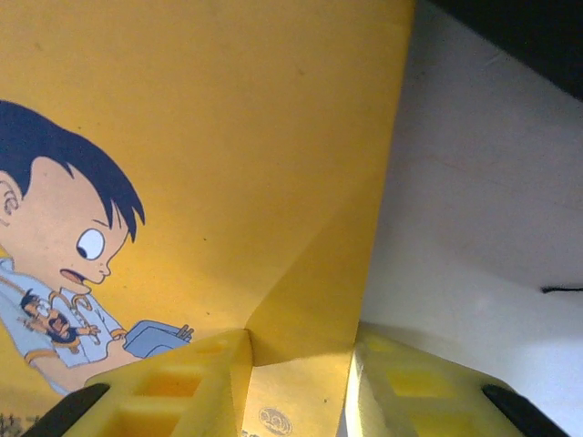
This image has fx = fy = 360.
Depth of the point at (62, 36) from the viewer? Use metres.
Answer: From the lens, the point at (62, 36) is about 0.07 m away.
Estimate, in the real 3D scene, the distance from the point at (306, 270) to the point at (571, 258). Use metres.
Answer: The point at (306, 270) and the point at (571, 258) are 0.05 m apart.
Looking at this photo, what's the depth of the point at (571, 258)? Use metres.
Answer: The depth of the point at (571, 258) is 0.07 m.
